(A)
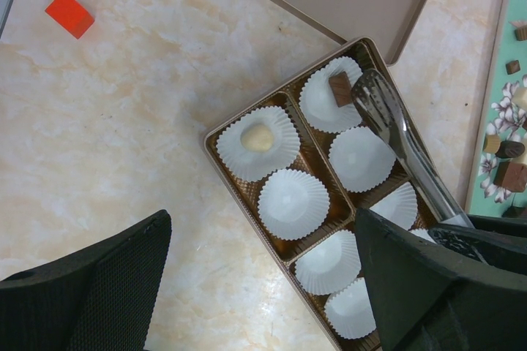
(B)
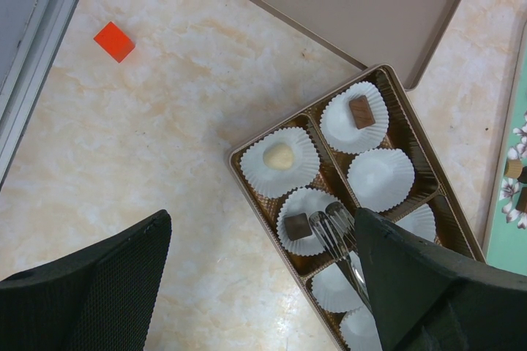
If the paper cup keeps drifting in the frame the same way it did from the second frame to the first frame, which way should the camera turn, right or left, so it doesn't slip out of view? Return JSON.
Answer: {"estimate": "left"}
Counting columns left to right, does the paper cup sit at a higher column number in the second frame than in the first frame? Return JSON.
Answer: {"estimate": "yes"}
